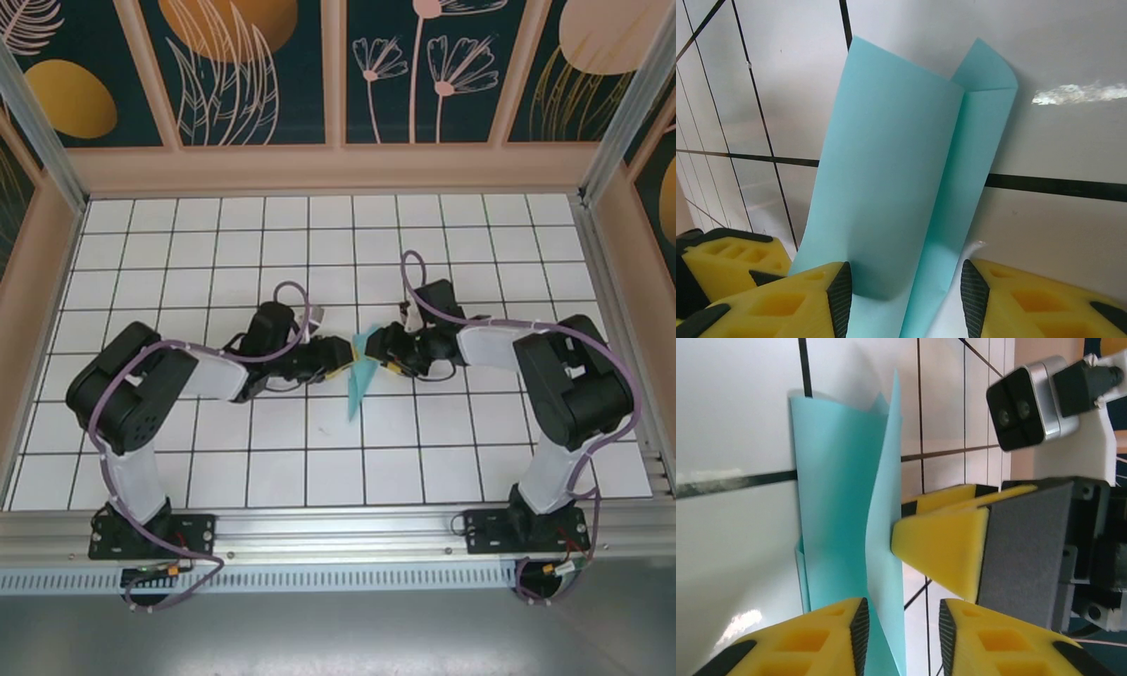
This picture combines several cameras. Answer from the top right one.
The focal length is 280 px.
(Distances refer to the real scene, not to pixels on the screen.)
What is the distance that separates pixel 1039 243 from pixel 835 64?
0.315 feet

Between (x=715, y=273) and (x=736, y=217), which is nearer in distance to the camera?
(x=715, y=273)

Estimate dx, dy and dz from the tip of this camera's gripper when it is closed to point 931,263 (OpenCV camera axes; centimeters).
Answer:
(1.0, 0.1, 1.6)

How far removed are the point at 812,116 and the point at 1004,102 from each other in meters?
0.094

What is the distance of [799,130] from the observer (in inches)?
5.78

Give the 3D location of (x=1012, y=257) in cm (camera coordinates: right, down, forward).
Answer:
(3.2, 2.5, 8.0)

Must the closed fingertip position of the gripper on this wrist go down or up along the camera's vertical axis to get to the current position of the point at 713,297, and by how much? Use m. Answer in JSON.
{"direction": "down", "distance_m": 0.025}

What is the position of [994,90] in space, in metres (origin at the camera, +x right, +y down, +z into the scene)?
(0.023, -0.020, 0.069)

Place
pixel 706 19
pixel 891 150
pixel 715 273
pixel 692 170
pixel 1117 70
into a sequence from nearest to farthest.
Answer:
pixel 1117 70 → pixel 891 150 → pixel 715 273 → pixel 706 19 → pixel 692 170

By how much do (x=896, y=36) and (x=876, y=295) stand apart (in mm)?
97

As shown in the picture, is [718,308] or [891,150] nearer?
[718,308]

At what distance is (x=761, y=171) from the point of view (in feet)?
0.674

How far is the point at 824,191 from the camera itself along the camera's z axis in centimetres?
10.5

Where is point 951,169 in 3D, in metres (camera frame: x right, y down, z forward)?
(0.017, -0.001, 0.093)

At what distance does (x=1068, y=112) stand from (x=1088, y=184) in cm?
1.7

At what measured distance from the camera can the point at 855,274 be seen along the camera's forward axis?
11.2 centimetres

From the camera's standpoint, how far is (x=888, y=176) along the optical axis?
0.098m

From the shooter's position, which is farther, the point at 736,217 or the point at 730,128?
the point at 736,217

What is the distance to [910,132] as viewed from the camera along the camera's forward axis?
0.301 feet

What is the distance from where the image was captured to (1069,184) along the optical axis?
0.210 ft

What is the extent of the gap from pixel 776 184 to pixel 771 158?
0.76 inches

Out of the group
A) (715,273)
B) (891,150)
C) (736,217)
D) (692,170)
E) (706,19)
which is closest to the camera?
(891,150)

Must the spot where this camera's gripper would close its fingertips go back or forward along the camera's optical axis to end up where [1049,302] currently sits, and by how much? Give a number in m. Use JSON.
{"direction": "back", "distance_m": 0.025}

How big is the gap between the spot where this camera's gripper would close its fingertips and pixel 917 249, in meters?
0.015

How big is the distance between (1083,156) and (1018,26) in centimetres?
3.2

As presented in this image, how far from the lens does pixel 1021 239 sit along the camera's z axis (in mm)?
76

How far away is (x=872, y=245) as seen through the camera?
10.7 centimetres
